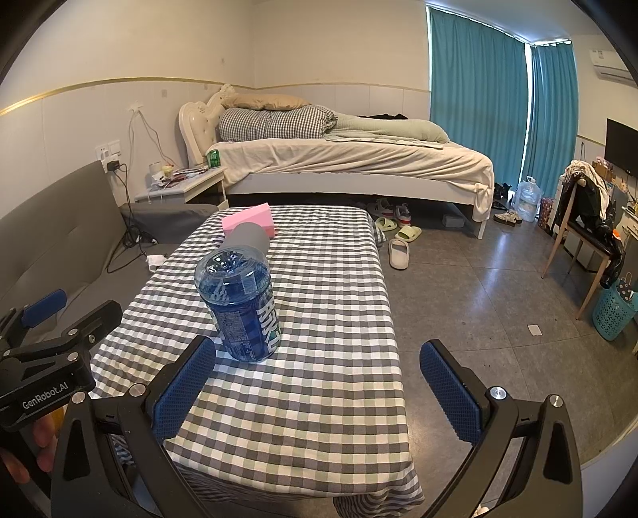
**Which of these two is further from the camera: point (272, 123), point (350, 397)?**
Comparing how far point (272, 123) and point (350, 397) are from the camera, the farther is point (272, 123).

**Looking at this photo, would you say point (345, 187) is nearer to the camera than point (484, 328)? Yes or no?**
No

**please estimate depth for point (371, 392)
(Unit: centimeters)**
In this image, the depth of point (371, 392) is roughly 21.3 cm.

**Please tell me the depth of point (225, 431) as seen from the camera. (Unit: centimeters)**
Point (225, 431) lies at roughly 17.5 cm from the camera.

